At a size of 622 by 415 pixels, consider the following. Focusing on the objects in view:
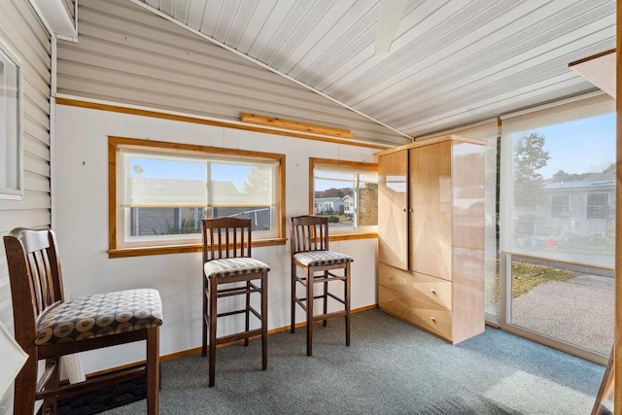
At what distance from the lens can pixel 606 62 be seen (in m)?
0.94

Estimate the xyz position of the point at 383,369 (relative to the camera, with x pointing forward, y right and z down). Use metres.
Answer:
(2.22, 0.59, 1.32)

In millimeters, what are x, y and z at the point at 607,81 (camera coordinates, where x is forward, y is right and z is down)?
(1105, 1205, -513)

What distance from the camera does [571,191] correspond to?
95.8 inches

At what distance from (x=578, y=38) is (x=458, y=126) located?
4.99 ft

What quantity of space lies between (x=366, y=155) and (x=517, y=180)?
1.62m

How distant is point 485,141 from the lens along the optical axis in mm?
2863

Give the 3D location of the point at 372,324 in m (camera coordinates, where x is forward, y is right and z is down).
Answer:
(3.08, 0.70, 1.32)

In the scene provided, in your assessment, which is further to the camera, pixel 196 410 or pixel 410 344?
pixel 410 344

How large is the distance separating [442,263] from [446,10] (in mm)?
2105

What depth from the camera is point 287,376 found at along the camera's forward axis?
2.12 m

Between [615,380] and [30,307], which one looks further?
[30,307]

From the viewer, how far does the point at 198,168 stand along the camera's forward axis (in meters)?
2.55

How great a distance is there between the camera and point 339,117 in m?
3.28

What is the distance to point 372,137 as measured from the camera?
3.54 meters

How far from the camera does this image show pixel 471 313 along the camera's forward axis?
2.77 meters

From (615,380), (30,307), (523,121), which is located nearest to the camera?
(615,380)

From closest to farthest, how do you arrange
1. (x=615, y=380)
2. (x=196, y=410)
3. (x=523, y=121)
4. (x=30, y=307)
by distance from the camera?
1. (x=615, y=380)
2. (x=30, y=307)
3. (x=196, y=410)
4. (x=523, y=121)

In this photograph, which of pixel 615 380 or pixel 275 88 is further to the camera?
pixel 275 88

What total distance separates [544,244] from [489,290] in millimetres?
749

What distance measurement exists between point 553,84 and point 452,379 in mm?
2561

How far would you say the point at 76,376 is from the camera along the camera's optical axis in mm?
1944

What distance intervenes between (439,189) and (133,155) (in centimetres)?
283
